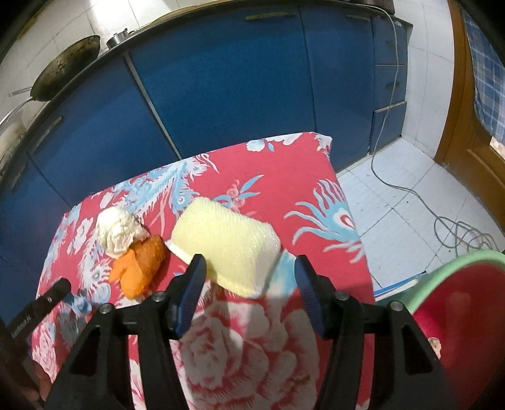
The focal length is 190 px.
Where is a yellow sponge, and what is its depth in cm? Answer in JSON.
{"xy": [239, 247], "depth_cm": 12.3}
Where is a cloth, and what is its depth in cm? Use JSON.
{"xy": [244, 353], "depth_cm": 9.7}
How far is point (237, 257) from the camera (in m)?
0.120
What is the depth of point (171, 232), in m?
0.177
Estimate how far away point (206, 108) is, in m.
0.443
